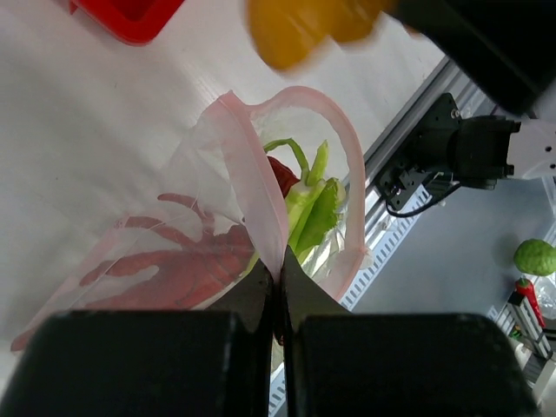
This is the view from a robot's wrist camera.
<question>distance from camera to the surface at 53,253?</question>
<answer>30.0 centimetres</answer>
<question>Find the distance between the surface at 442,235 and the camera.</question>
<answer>58.2 centimetres</answer>
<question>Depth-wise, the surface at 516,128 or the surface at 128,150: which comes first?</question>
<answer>The surface at 128,150</answer>
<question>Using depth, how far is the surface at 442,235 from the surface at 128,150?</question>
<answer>51.1 centimetres</answer>
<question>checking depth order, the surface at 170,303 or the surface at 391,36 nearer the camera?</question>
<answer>The surface at 170,303</answer>
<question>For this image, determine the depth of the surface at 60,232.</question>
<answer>30.0 centimetres</answer>
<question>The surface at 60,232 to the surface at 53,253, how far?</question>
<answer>2.0 centimetres</answer>
